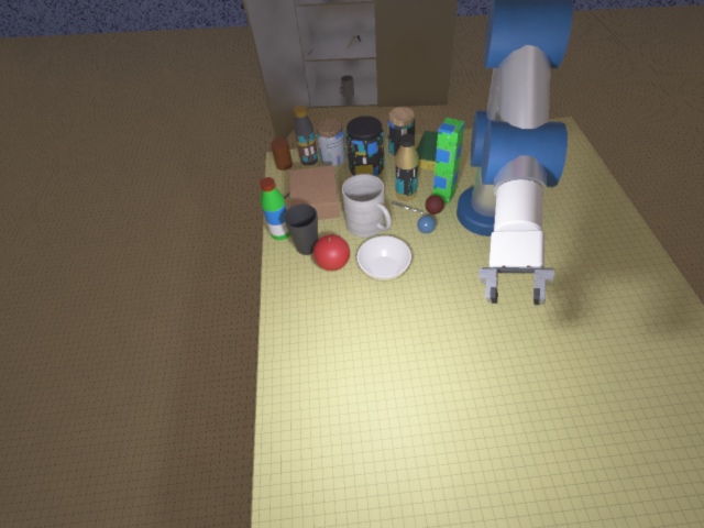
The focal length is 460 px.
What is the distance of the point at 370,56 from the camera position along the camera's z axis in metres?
2.513

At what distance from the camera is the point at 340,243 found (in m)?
0.906

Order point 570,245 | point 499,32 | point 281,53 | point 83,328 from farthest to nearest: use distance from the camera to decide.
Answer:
point 281,53
point 83,328
point 570,245
point 499,32

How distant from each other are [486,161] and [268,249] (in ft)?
1.620

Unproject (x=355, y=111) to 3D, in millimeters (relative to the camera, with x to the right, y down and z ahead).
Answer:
(23, -901, 2714)

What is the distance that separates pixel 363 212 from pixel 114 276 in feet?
5.064

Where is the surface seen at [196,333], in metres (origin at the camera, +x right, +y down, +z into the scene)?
(-0.616, 0.276, 1.816)

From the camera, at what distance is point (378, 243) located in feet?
3.119

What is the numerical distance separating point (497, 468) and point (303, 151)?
0.810 meters

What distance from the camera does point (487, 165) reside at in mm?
714

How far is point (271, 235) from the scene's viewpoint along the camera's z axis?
101.8cm

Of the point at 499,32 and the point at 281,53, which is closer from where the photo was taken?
the point at 499,32

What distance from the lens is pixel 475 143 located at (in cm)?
82.2

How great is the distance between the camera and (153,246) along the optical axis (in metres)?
2.134

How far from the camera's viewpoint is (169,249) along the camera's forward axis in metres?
2.117

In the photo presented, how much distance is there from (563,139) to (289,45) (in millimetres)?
2039

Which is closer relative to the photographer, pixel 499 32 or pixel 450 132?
pixel 499 32

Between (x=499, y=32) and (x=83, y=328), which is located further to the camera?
(x=83, y=328)

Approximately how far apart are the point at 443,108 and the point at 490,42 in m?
2.065

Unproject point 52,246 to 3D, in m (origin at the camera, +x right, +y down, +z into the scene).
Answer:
(-1.425, -0.081, 2.182)

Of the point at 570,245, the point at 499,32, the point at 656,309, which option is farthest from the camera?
the point at 570,245

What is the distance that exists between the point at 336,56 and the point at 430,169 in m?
1.715

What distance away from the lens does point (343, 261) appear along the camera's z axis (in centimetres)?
90.9
